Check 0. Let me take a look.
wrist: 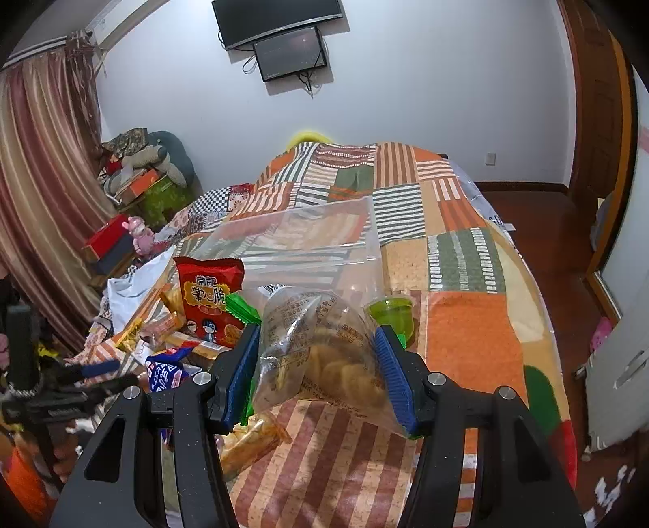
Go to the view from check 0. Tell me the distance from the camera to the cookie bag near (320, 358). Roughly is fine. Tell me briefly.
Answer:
I'd say 12 centimetres.
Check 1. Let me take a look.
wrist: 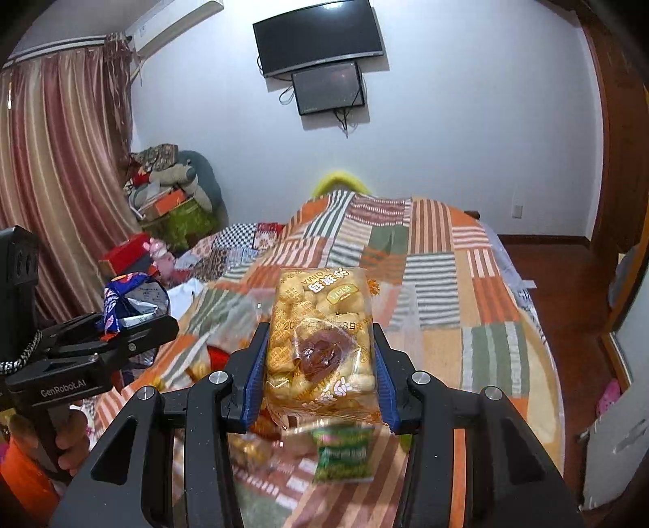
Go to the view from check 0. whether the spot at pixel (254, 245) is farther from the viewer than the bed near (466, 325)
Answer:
Yep.
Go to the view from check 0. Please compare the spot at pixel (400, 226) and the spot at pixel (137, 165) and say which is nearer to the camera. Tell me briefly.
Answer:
The spot at pixel (400, 226).
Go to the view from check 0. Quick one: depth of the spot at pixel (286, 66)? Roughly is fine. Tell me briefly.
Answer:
Around 109 centimetres.
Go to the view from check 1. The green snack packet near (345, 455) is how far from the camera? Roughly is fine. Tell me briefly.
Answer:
Close to 18 centimetres.
